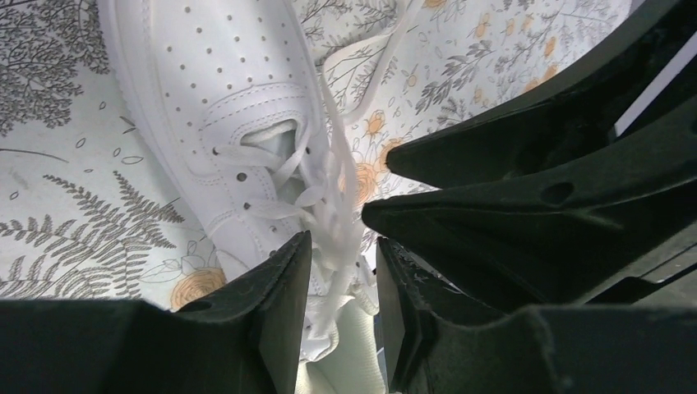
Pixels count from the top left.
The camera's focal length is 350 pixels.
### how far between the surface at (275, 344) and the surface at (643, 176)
It comes to 9.0cm.

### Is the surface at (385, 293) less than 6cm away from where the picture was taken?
No

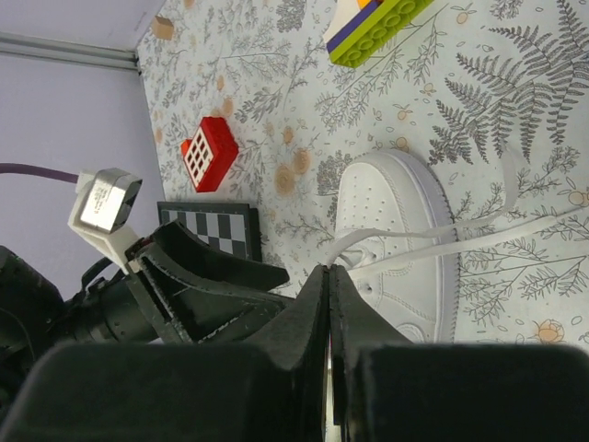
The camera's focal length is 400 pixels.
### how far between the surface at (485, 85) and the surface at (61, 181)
It comes to 76.2cm.

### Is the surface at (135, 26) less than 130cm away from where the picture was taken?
Yes

